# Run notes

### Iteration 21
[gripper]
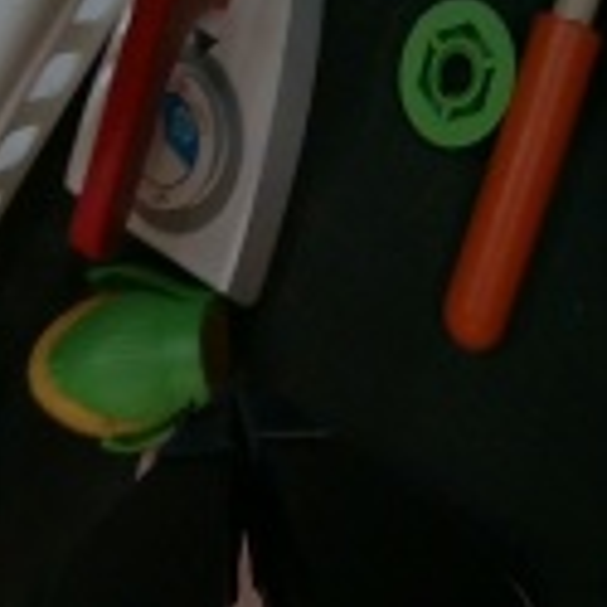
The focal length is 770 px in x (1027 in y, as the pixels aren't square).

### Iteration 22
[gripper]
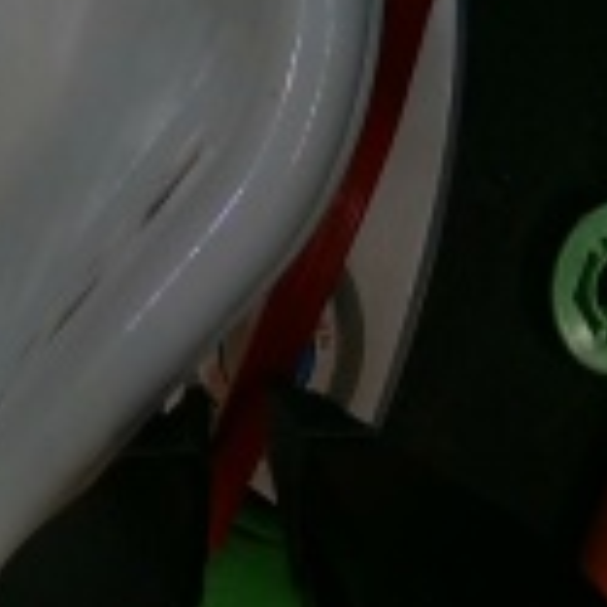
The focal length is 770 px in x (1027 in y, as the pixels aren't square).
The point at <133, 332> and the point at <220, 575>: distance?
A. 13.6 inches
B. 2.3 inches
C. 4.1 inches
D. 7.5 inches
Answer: C
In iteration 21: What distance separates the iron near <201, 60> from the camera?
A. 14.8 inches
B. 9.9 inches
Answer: B
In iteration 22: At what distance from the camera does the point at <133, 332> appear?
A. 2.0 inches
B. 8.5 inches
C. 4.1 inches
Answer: C
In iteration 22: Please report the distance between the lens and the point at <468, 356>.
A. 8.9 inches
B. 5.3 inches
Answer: A
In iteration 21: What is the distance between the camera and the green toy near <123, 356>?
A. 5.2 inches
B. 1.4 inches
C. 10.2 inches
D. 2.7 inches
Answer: C
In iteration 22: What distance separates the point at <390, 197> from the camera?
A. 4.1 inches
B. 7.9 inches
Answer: B
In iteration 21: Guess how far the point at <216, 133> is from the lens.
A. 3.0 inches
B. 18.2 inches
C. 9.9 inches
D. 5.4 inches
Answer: C
